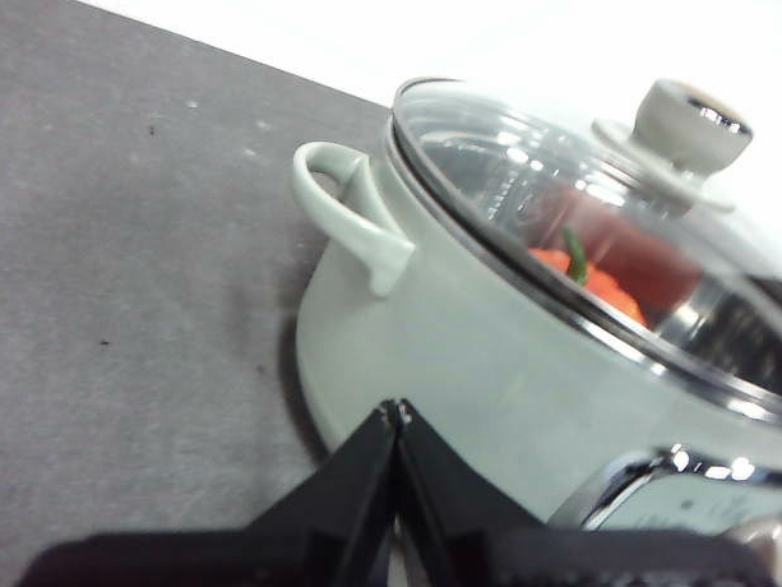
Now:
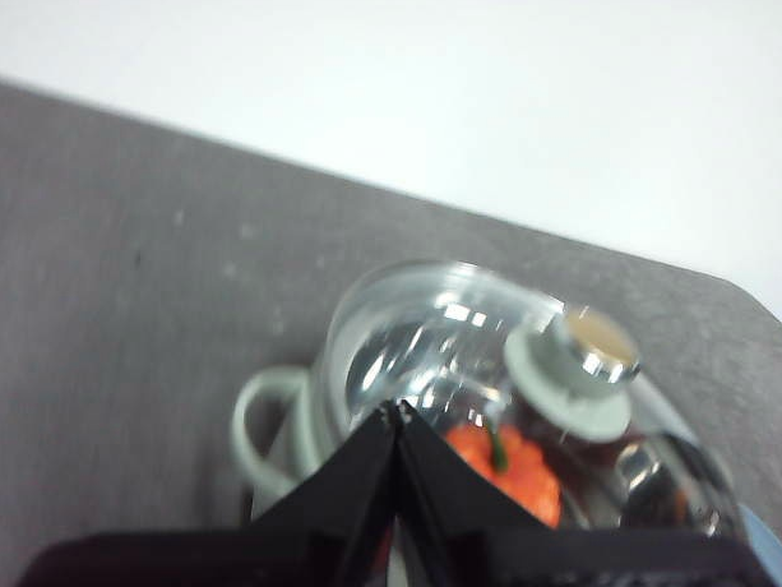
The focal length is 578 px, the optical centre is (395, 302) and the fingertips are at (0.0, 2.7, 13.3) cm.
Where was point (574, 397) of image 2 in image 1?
[679, 168]
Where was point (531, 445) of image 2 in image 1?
[604, 274]
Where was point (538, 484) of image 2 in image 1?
[618, 303]
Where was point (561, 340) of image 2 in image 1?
[673, 90]
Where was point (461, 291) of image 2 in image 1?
[518, 131]
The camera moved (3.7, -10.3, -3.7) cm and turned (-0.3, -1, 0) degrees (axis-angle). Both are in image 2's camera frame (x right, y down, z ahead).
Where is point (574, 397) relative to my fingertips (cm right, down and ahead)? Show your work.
Same point in image 1: (679, 168)
Lens distortion: small
With the camera's turn undone = (679, 168) rotated by (0.3, 1, 0) degrees = (692, 164)
Shift in y = 164 - 397 = -233 px
Pixels from centre = 164 - 302 = -138 px
Depth = (focal length * move down - pixels from centre * move ahead) / shift = (578 * (-10.3) - (-138) * (-3.7)) / (-233) = (-5953.4 - 510.6) / (-233) = -6464 / (-233) = 27.7 cm
Right of the camera = (x - centre x) * depth / focal length = (574 - 395) * 27.7 / 578 = 8.6 cm
Down from the camera = (y - centre y) * depth / focal length = (397 - 302) * 27.7 / 578 = 4.6 cm
Offset = (right, down, depth) - fingertips = (8.6, 4.6, 27.7) - (0.0, 2.7, 13.3) = (8.6, 1.9, 14.4) cm
Is that point where the fingertips would close? no
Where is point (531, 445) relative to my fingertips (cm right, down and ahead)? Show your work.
Same point in image 1: (604, 274)
Lens distortion: small
With the camera's turn undone = (604, 274) rotated by (0.3, 1, 0) degrees = (616, 271)
Shift in y = 271 - 445 = -174 px
Pixels from centre = 271 - 302 = -31 px
Depth = (focal length * move down - pixels from centre * move ahead) / shift = (578 * (-10.3) - (-31) * (-3.7)) / (-174) = (-5953.4 - 114.7) / (-174) = -6068.1 / (-174) = 34.9 cm
Right of the camera = (x - centre x) * depth / focal length = (531 - 395) * 34.9 / 578 = 8.2 cm
Down from the camera = (y - centre y) * depth / focal length = (445 - 302) * 34.9 / 578 = 8.6 cm
Offset = (right, down, depth) - fingertips = (8.2, 8.6, 34.9) - (0.0, 2.7, 13.3) = (8.2, 5.9, 21.6) cm
Is that point where the fingertips would close? no
